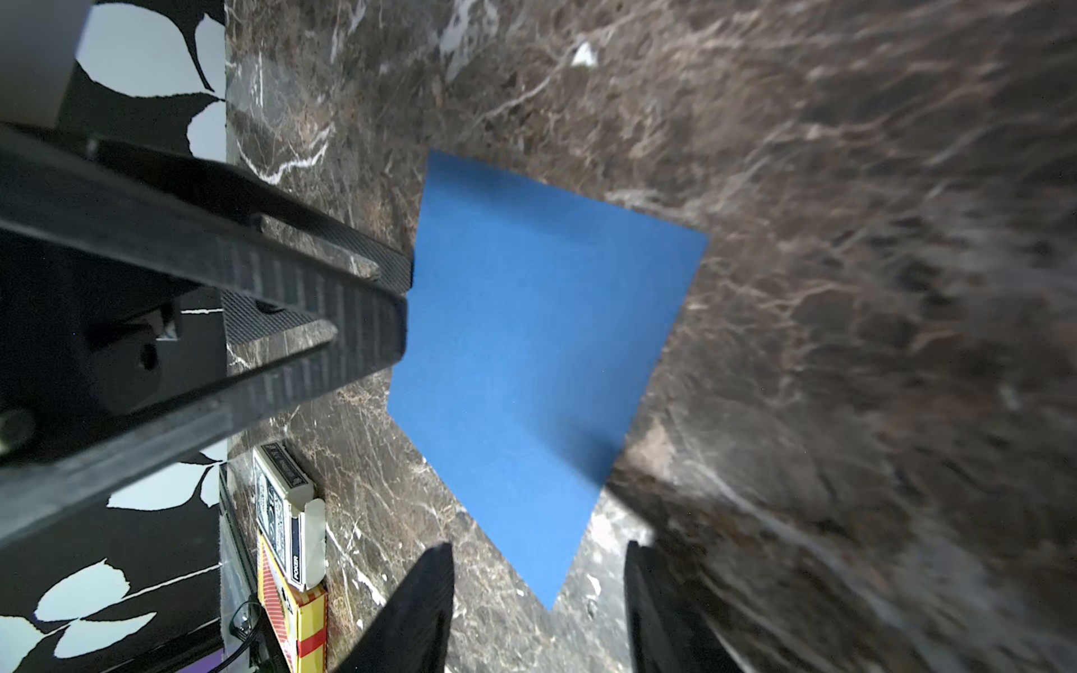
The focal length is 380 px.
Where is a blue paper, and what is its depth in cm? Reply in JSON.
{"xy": [555, 279], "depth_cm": 11.6}
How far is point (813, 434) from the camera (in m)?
0.076
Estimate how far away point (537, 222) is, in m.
0.120
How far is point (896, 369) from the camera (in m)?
0.067
